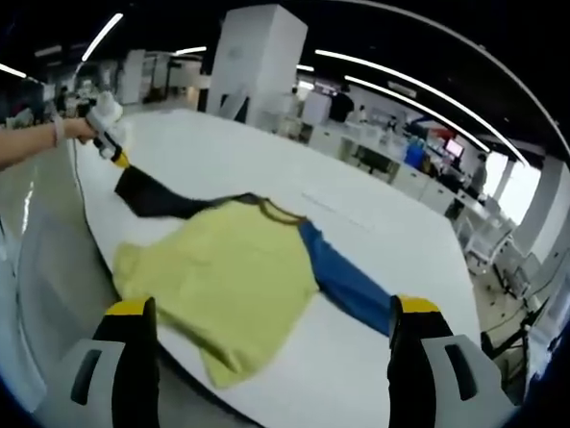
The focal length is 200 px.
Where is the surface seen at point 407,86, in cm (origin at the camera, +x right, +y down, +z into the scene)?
(367.8, -371.3, 434.0)

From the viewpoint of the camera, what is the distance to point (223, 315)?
266mm

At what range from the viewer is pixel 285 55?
8.262 feet

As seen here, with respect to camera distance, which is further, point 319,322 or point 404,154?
point 404,154

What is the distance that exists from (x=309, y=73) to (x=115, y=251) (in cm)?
653.4

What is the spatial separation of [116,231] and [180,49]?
6701 millimetres

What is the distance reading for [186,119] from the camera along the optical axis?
1.228 metres

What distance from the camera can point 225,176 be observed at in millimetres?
636

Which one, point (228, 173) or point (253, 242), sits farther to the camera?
point (228, 173)

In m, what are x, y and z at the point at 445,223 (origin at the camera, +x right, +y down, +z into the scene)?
(0.882, 0.057, 0.863)

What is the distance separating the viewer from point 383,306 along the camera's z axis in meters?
0.351

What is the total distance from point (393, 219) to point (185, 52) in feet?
22.706

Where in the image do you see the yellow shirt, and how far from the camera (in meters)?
(228,287), 0.313 meters

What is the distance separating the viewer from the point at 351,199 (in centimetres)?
73.5

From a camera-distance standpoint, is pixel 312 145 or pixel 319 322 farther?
pixel 312 145

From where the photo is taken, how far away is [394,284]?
416 mm

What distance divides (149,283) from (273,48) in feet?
10.555

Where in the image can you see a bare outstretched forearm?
[16, 141]

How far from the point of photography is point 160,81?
4.243m
